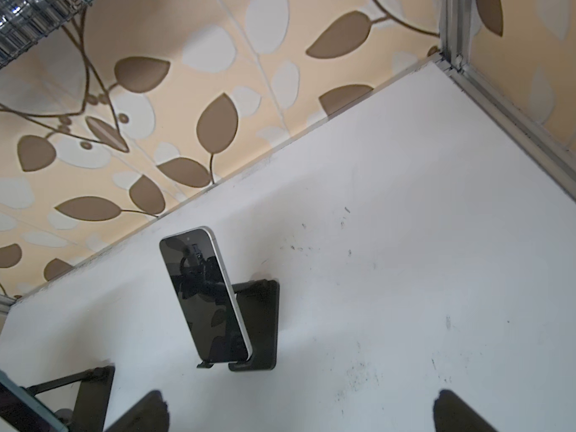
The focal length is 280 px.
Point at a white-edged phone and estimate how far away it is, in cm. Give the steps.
Position in the image: (191, 252)
Opposite edges: (183, 232), (229, 361)
Apparent size = sqrt((229 - 183)^2 + (361 - 232)^2) = 137 px
True size ≈ 14.4 cm
Distance = focal length * true size / apparent size = 280 * 14.4 / 137 = 29.4 cm
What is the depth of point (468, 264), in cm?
32.2
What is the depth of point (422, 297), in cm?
32.7
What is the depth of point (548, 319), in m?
0.272
